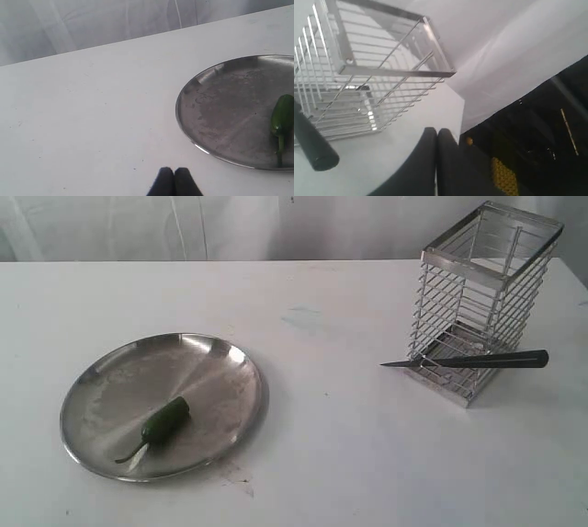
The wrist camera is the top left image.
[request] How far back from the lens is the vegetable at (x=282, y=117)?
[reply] About 31.7 cm.
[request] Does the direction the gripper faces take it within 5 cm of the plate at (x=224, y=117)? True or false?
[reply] False.
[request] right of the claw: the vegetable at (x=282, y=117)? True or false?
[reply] True.
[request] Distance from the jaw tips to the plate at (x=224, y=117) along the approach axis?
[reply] About 24.7 cm.
